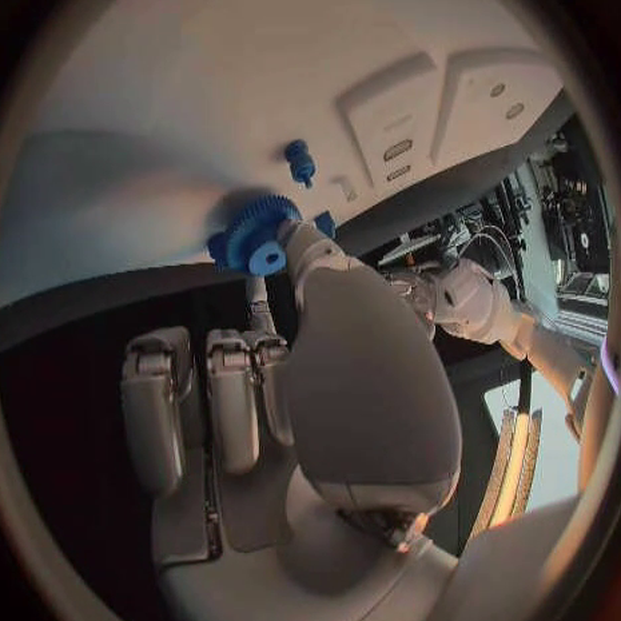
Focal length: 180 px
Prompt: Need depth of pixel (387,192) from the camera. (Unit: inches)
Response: 7.3 inches

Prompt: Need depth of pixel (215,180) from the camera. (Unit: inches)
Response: 3.2 inches

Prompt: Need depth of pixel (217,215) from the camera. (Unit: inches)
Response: 4.3 inches

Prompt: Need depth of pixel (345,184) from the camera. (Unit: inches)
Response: 5.3 inches

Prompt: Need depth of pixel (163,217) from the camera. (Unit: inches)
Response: 3.1 inches

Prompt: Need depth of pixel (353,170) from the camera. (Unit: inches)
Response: 5.0 inches

